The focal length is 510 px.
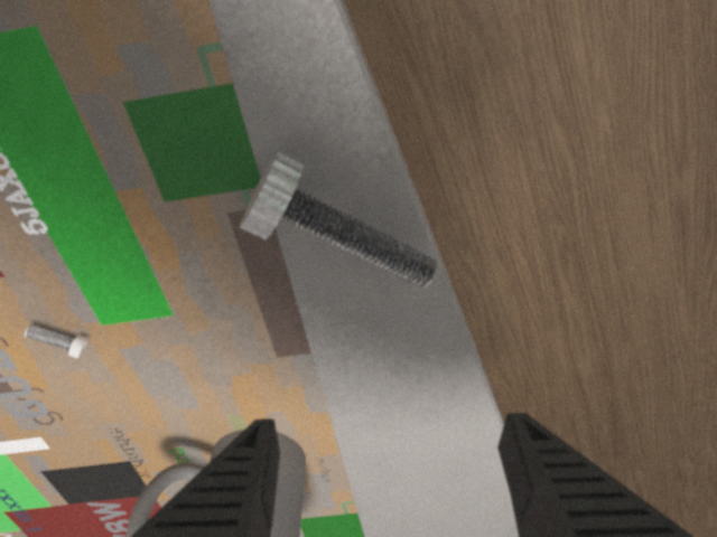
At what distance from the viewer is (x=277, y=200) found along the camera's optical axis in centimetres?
20.4

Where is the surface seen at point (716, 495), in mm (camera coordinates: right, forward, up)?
(1272, 1797, -806)

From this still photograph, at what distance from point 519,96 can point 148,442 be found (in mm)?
925

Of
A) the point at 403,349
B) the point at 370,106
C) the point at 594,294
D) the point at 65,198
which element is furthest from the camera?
the point at 594,294

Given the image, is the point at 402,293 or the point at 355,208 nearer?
the point at 355,208

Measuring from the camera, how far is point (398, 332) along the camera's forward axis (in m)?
0.293

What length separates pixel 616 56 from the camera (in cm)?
96.2

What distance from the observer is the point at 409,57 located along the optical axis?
957 mm

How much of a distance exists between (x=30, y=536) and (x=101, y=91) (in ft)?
1.261

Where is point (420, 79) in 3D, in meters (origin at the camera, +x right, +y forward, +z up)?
(0.121, 0.980, 0.366)

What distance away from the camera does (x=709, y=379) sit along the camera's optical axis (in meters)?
1.465

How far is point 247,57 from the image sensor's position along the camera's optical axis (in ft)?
0.681

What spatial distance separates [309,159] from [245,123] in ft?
0.105

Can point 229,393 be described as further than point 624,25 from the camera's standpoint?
No

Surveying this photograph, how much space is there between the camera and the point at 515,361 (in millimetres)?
1412

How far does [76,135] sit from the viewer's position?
0.225 metres

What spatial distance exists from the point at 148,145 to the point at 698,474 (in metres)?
2.099
